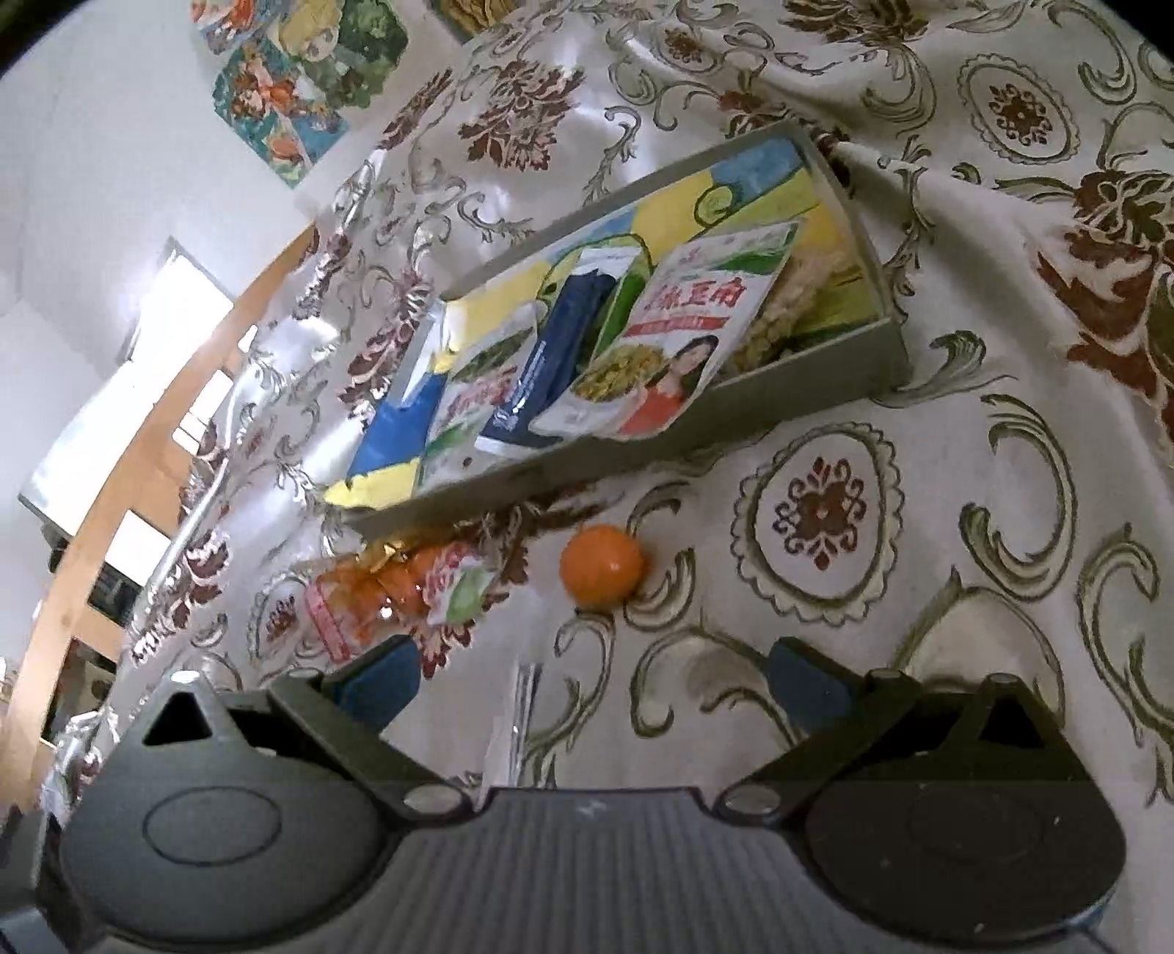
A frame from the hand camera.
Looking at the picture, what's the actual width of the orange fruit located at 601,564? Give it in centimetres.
about 3.5 cm
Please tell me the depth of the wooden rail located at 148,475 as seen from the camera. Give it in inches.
about 21.8 in
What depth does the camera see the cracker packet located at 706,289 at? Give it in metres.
about 0.247 m
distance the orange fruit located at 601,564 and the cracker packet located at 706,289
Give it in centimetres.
about 14.2 cm
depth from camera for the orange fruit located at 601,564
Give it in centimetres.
about 21.7 cm
